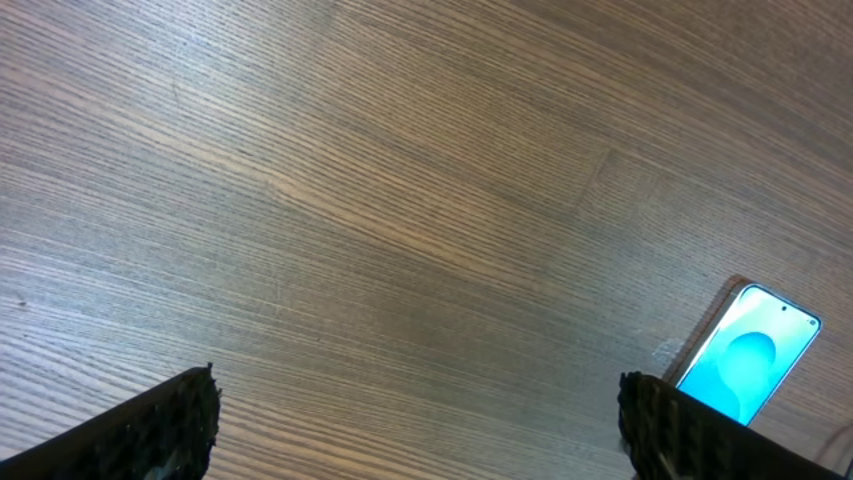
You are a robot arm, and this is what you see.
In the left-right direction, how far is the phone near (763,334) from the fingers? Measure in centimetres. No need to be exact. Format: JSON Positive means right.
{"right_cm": 22}
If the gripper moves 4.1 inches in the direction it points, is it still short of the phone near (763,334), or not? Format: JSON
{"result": true}
